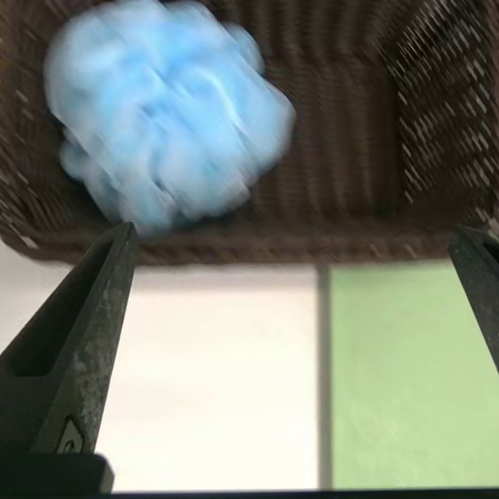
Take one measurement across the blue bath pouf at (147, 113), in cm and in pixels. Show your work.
Actual size ~ 12.6 cm
Endpoints: (64, 142), (263, 75)
Size in the image = sqrt((263 - 64)**2 + (142 - 75)**2) = 210 px
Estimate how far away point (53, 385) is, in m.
0.074
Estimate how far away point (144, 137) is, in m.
0.232
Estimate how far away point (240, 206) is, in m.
0.336
